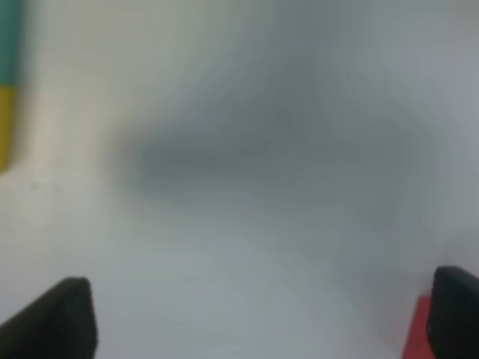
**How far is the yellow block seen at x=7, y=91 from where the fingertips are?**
About 141 mm straight-line.

